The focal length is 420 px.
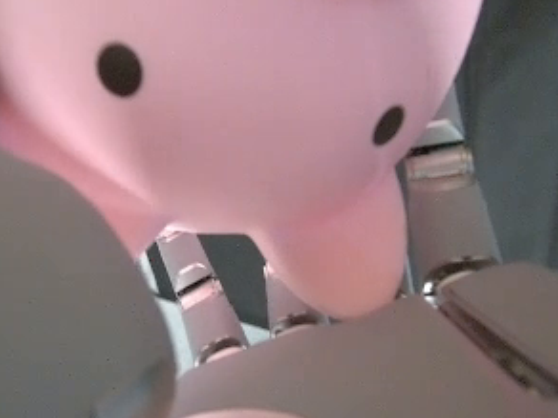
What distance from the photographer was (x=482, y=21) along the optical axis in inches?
19.89

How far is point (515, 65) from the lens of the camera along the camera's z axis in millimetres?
507

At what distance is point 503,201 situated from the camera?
56.8 centimetres

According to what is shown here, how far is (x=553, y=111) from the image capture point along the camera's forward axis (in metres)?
0.51

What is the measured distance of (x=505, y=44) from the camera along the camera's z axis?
503 mm

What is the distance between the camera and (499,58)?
51.1 cm

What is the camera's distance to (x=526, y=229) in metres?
0.57

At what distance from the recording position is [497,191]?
56.7cm
